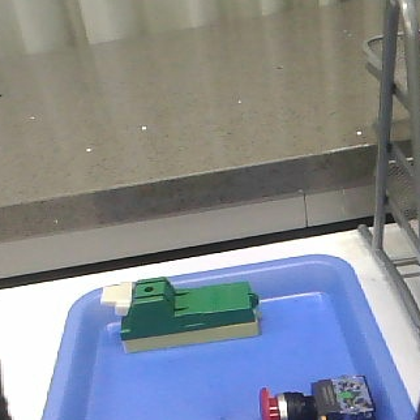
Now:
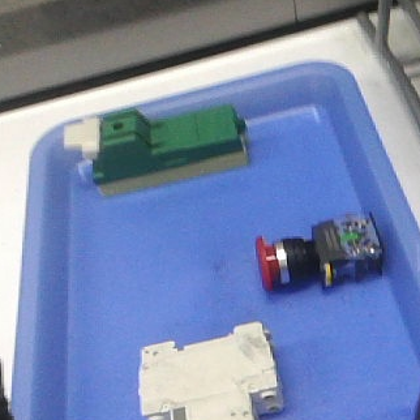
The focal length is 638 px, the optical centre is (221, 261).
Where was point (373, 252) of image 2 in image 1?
[366, 410]
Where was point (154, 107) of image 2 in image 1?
[181, 280]
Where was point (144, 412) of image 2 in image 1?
out of view
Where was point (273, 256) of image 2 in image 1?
[275, 407]
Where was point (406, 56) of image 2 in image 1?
[399, 259]
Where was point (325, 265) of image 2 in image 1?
[322, 418]
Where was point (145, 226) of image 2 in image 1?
[161, 378]
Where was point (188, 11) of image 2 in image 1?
[218, 210]
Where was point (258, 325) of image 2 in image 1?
out of view
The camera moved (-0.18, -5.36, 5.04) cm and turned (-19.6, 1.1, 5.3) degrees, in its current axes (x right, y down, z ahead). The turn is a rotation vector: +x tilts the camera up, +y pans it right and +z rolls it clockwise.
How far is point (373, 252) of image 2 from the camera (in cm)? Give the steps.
Same point in image 1: (366, 410)
Lens distortion: small
Without the rotation = (366, 410) rotated by (19.6, -1.1, -5.3) degrees = (354, 176)
Shift in y = 176 - 252 = -76 px
Pixels from centre = 176 - 261 = -85 px
Depth = (focal length · move down - pixels from centre · move ahead) / shift = (638 · (-5.36) - (-85) · 5.04) / (-76) = (-3419.68 - (-428.4)) / (-76) = -2991.28 / (-76) = 39.4 cm
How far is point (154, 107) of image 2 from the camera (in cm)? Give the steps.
Same point in image 1: (181, 280)
Lens distortion: small
Without the rotation = (181, 280) rotated by (19.6, -1.1, -5.3) degrees = (158, 60)
Shift in y = 60 - 107 = -47 px
Pixels from centre = 60 - 261 = -201 px
Depth = (focal length · move down - pixels from centre · move ahead) / shift = (638 · (-5.36) - (-201) · 5.04) / (-47) = (-3419.68 - (-1013.04)) / (-47) = -2406.64 / (-47) = 51.2 cm
